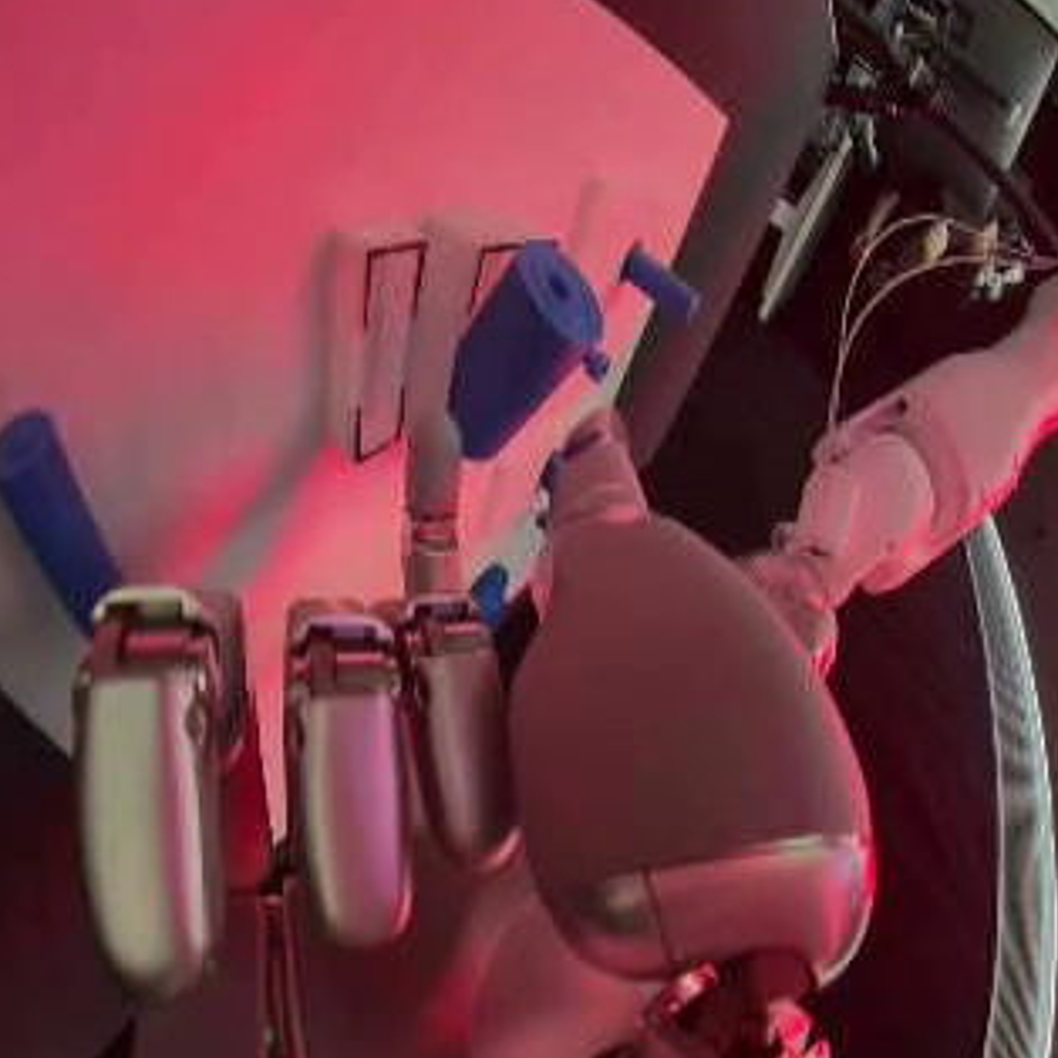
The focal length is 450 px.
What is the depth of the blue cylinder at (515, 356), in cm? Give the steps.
Real size ≈ 2.9 cm
Edges: (475, 318), (550, 390)
Size in pixels = √((550 − 475)² + (390 − 318)²) = 104 px
Distance from the camera = focal length × real size / size in pixels = 450 × 2.9 / 104 = 12.5 cm
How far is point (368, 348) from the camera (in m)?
0.114
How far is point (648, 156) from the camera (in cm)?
18.5
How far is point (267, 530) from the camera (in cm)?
13.5
